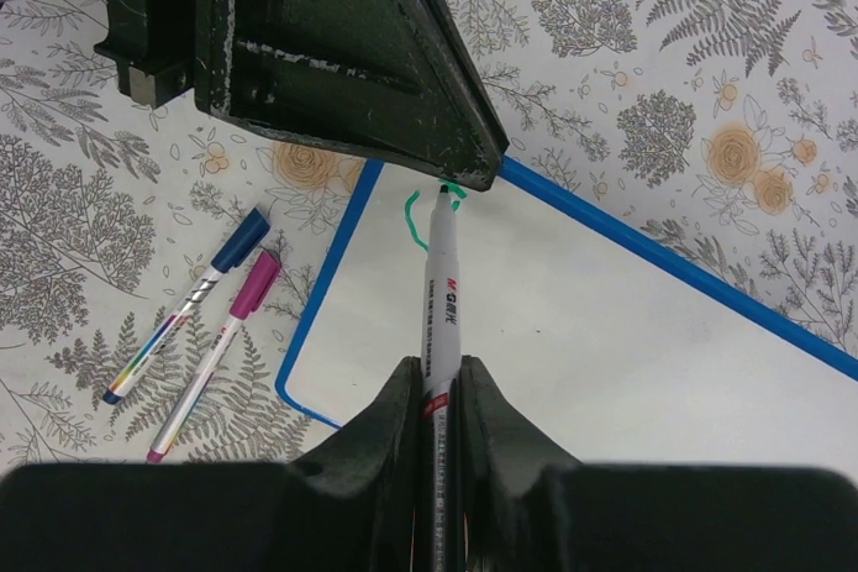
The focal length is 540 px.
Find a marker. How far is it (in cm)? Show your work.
Location: (251, 231)
Opposite edges: (111, 403), (263, 215)
Size in pixels = √((263 - 111)² + (403 - 215)²) = 242 px
Real size ≈ 14.0 cm
Distance from the camera = focal length × real size / size in pixels = 540 × 14.0 / 242 = 31.2 cm
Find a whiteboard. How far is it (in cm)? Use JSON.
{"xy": [643, 373], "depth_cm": 22.9}
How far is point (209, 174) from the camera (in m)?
0.312
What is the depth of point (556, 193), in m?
0.169
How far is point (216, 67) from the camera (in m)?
0.138
